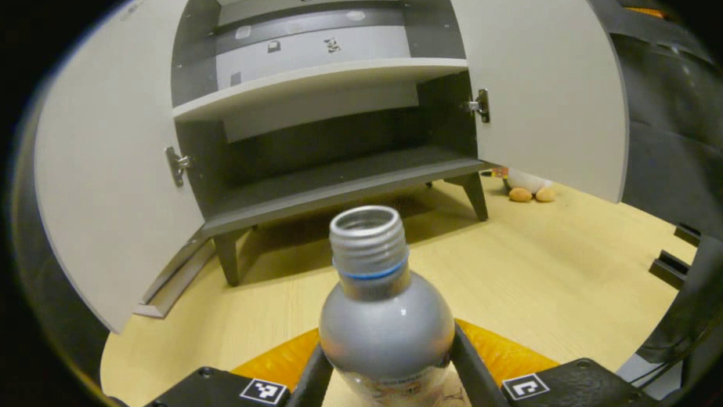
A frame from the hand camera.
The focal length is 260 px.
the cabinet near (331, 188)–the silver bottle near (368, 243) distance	272 mm
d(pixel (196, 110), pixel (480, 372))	399 mm
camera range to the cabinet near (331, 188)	347 mm
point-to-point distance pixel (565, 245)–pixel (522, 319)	176 mm
